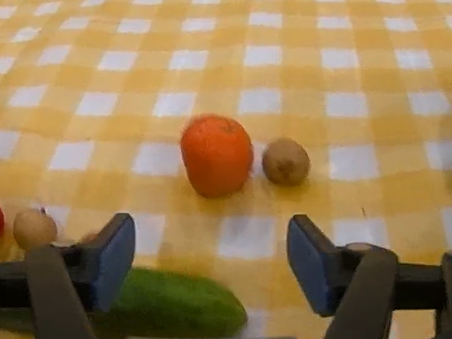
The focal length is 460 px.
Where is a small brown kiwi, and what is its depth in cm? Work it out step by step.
Pixel: (284, 159)
Endpoints: (262, 162), (310, 162)
Apparent size = 310 − 262 = 48 px
True size ≈ 2.8 cm
Depth = focal length × true size ÷ apparent size = 460 × 2.8 ÷ 48 = 26.8 cm
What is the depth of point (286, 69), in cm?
35.7
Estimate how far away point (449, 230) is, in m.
0.225
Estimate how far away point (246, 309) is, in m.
0.212
